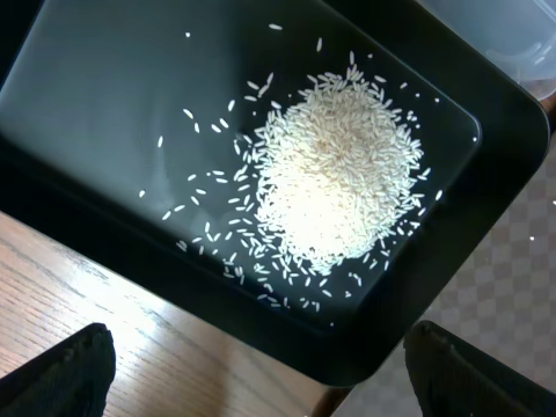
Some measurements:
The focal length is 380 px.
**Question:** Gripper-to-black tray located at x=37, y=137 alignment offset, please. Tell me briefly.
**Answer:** The offset is 12.3 centimeters left and 1.6 centimeters up.

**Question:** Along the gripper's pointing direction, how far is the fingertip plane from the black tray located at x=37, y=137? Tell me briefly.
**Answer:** The black tray located at x=37, y=137: 13.4 centimeters.

